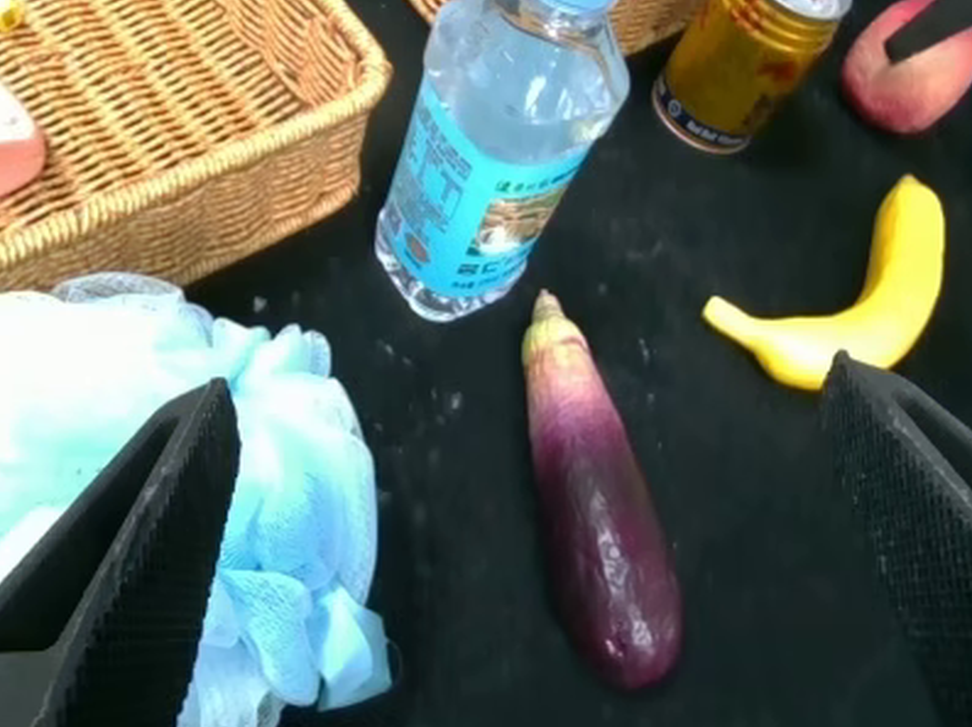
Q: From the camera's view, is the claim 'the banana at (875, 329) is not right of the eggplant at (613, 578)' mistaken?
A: yes
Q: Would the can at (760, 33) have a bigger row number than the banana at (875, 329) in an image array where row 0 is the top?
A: no
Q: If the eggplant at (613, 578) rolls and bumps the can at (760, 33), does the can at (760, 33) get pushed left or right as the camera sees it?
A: right
